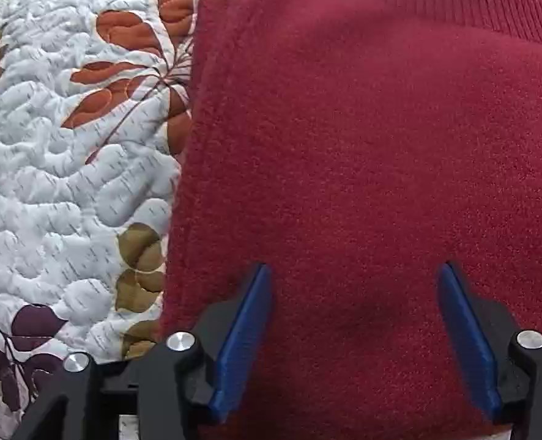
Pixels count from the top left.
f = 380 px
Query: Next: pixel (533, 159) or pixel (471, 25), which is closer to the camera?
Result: Pixel (533, 159)
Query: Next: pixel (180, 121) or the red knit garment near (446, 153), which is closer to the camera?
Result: The red knit garment near (446, 153)
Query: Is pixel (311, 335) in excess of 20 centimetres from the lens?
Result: No
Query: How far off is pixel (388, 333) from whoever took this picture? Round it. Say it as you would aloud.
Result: Twelve centimetres
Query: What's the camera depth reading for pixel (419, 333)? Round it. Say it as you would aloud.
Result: Twelve centimetres
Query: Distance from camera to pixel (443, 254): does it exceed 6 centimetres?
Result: Yes
